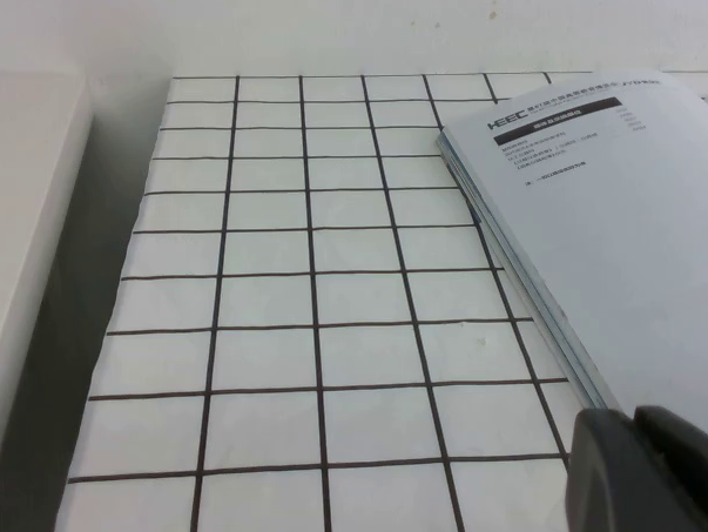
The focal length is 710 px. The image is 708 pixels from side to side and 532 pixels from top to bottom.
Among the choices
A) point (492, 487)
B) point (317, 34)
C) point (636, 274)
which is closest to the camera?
point (492, 487)

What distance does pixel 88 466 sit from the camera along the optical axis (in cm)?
28.2

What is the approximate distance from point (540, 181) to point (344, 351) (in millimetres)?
184

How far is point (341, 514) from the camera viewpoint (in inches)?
10.74

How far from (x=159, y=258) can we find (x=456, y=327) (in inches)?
6.44

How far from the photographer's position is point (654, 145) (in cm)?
45.0

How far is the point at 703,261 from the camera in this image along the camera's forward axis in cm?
38.5

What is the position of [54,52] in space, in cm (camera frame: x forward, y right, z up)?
(54.6, -22.6, 16.1)

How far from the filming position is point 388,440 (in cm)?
30.1

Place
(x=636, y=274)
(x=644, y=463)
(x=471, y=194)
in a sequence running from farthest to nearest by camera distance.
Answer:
(x=471, y=194) → (x=636, y=274) → (x=644, y=463)

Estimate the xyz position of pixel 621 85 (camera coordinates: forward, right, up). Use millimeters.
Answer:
(496, 183, 123)

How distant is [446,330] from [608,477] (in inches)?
10.57

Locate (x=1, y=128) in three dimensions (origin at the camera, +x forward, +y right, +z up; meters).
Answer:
(0.493, -0.240, 0.094)

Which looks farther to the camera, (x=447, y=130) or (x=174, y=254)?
(x=447, y=130)

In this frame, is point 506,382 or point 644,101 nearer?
point 506,382

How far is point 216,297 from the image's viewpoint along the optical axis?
0.366 m

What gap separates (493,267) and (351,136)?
0.161 metres

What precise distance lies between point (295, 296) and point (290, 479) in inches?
4.39

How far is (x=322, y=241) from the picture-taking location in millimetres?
409

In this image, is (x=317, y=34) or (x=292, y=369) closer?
(x=292, y=369)

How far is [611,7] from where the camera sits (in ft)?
1.873

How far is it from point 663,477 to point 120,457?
244 mm

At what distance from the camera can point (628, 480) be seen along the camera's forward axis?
0.284ft
